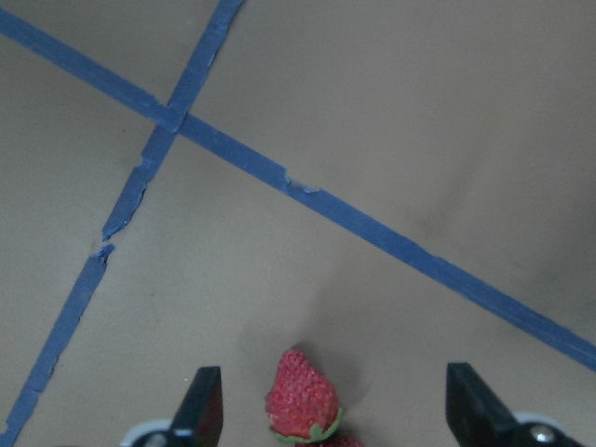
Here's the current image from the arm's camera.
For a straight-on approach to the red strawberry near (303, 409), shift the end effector 1.1 cm to the left and 1.7 cm down.
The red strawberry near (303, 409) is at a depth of 17.3 cm.
